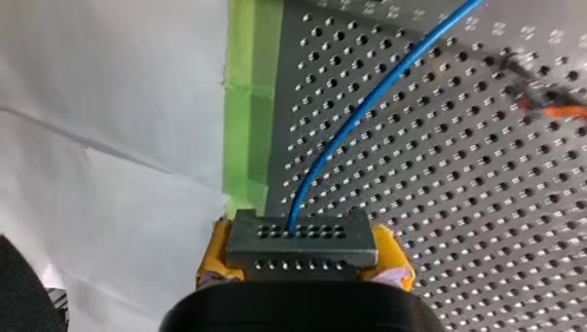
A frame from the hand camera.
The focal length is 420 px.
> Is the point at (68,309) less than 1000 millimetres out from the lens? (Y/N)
Y.
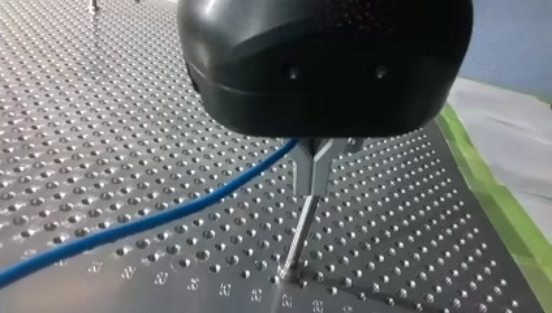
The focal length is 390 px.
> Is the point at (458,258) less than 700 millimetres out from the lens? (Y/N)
Y.
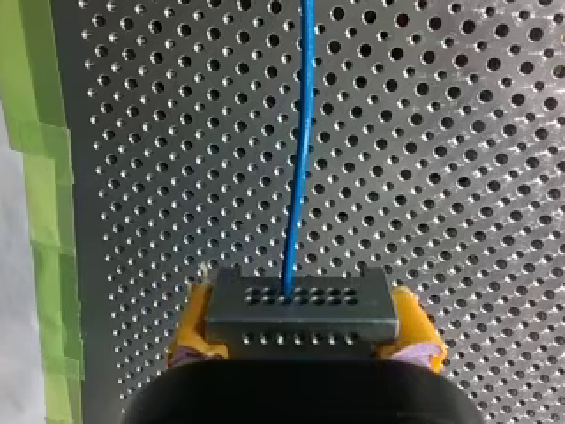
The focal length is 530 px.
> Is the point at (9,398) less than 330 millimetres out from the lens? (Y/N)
N.
